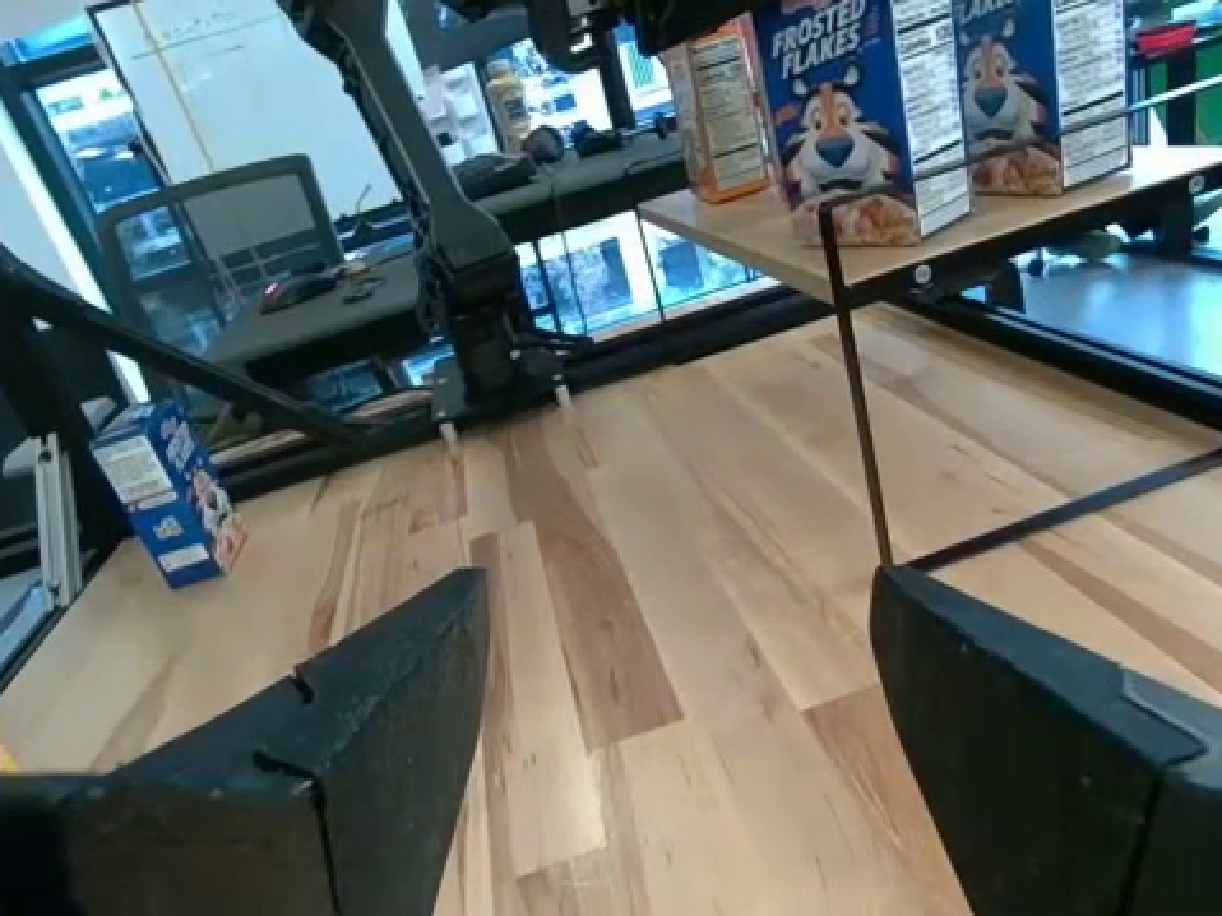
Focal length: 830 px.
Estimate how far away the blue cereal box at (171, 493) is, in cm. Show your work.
Real size ≈ 13.1 cm
Edges: (128, 412), (216, 576)
Size in pixels = √((216 - 128)² + (576 - 412)²) = 186 px
Distance from the camera = focal length × real size / size in pixels = 830 × 13.1 / 186 = 58.5 cm
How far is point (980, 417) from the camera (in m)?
0.520
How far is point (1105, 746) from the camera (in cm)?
6.2
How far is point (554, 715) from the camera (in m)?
0.374
